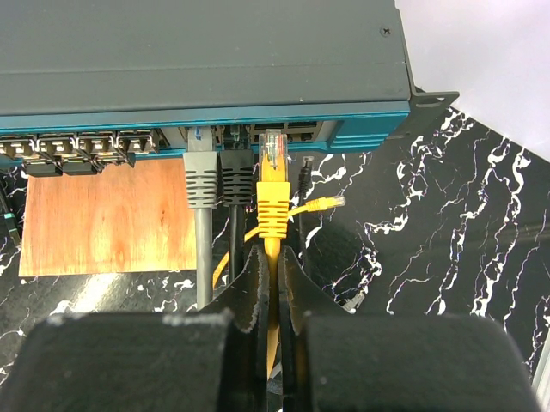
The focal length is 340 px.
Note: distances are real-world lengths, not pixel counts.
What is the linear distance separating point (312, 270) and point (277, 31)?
34.5 cm

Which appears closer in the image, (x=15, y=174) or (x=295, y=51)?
(x=295, y=51)

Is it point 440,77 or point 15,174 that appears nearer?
point 15,174

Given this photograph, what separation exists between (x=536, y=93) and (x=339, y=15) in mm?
421

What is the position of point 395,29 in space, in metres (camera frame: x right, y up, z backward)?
(0.047, 0.072, -0.134)

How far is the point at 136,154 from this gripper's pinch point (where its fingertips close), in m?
0.08

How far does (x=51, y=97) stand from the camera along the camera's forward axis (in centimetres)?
11.9

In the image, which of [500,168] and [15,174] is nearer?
[15,174]

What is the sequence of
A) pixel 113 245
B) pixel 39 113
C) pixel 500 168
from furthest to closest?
pixel 500 168 → pixel 113 245 → pixel 39 113

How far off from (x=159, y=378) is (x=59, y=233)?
1.472ft

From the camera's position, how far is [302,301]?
8.6 cm

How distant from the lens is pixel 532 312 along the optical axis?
0.46 m

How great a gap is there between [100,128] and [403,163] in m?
0.44

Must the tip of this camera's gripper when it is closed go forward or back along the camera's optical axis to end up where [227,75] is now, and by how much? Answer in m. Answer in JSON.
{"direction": "back", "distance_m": 0.024}

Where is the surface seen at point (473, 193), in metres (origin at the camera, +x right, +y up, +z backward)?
(0.282, 0.023, -0.484)

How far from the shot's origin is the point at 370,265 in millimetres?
448

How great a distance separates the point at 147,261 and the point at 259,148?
0.32m

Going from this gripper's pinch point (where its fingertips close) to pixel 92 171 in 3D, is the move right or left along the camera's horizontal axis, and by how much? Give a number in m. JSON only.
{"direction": "left", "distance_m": 0.077}

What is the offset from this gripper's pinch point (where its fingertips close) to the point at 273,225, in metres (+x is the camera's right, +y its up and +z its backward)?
(0.000, 0.013, 0.019)

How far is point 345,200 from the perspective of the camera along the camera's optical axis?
18.12 inches

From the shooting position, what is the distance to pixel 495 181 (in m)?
0.49

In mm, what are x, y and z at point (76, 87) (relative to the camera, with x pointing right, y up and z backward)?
(-73, 44, -120)

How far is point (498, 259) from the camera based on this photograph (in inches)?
18.44

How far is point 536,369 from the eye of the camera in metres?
0.03

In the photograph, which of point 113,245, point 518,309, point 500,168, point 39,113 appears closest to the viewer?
point 39,113

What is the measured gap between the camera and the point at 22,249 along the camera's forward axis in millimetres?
395

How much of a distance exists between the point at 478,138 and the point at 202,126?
501mm
